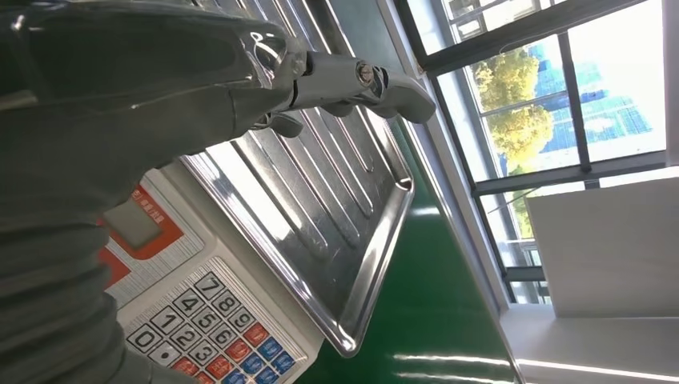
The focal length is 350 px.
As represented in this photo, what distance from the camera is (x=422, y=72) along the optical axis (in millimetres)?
2186

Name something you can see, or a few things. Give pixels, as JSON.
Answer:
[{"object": "tray", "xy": [335, 208]}]

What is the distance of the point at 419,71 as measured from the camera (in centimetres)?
218.0
